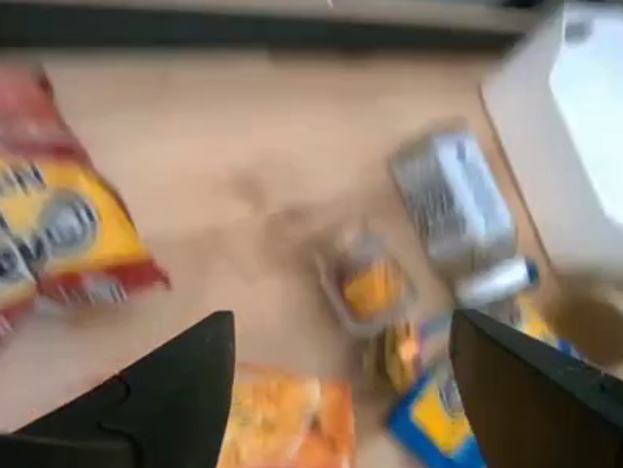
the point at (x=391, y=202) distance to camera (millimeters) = 325
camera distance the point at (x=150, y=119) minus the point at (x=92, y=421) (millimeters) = 193
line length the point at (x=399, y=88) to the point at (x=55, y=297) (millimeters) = 277
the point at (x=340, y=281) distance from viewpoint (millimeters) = 253
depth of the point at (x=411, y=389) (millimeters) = 275
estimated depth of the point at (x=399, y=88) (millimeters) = 366
